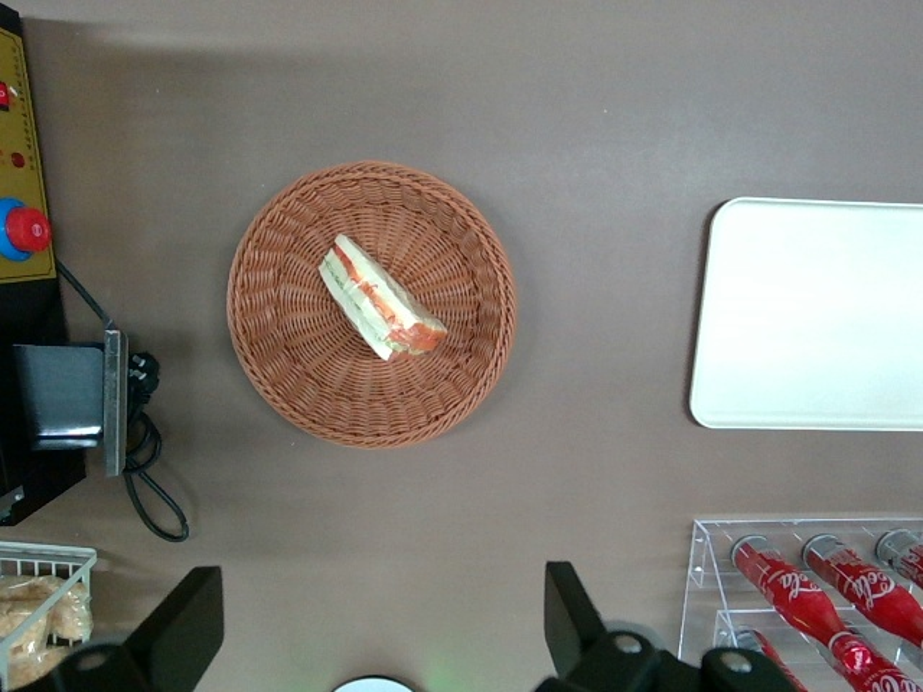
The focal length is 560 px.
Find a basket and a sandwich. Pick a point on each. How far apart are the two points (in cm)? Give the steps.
Basket: at (274, 353), depth ≈ 60.0 cm
Sandwich: at (380, 299), depth ≈ 54.0 cm
Offset across the image ≈ 13.3 cm
Depth offset = 60.0 - 54.0 = 6.0 cm
Total distance = √(offset across the image² + depth offset²) = √(13.3² + 6.0²) = 14.6 cm
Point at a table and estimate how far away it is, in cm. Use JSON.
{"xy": [606, 116], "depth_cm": 60.0}
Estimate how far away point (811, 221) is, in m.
0.628
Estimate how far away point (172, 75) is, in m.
0.573
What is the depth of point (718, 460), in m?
0.674
